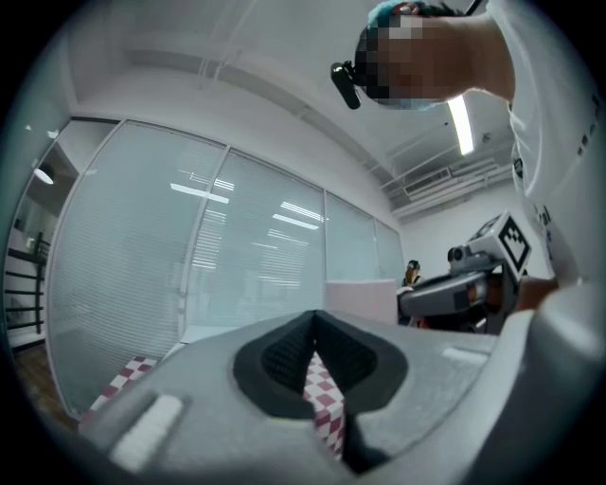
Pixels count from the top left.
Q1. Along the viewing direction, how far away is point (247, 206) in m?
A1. 1.17 m

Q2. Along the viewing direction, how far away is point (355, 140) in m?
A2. 2.10 m

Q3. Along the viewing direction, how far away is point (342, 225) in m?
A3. 1.84 m

